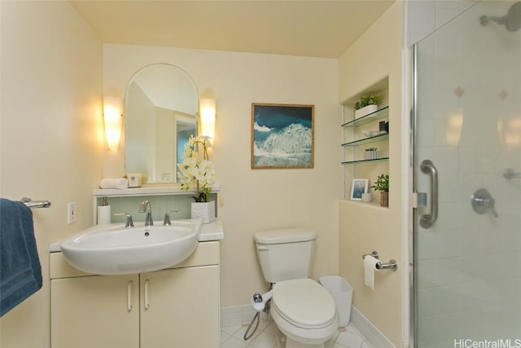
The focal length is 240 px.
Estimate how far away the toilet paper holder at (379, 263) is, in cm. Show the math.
Opposite edges: (363, 254), (396, 269)
Actual size ≈ 21.1 cm
Size in the image = √((396 − 363)² + (269 − 254)²) = 36 px
Distance = focal length × actual size ÷ size in the image = 240 × 21.1 ÷ 36 = 140.7 cm
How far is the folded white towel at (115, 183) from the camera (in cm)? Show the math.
Opposite edges: (99, 183), (128, 183)
Actual size ≈ 19.1 cm
Size in the image = 128 − 99 = 29 px
Distance = focal length × actual size ÷ size in the image = 240 × 19.1 ÷ 29 = 158.1 cm
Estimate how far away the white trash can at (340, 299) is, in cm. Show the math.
Opposite edges: (323, 276), (346, 326)
Actual size ≈ 40.3 cm
Size in the image = √((346 − 323)² + (326 − 276)²) = 55 px
Distance = focal length × actual size ÷ size in the image = 240 × 40.3 ÷ 55 = 175.9 cm
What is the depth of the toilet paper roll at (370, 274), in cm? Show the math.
Opposite edges: (372, 255), (366, 285)
Actual size ≈ 18.6 cm
Size in the image = √((372 − 366)² + (285 − 255)²) = 31 px
Distance = focal length × actual size ÷ size in the image = 240 × 18.6 ÷ 31 = 144.0 cm
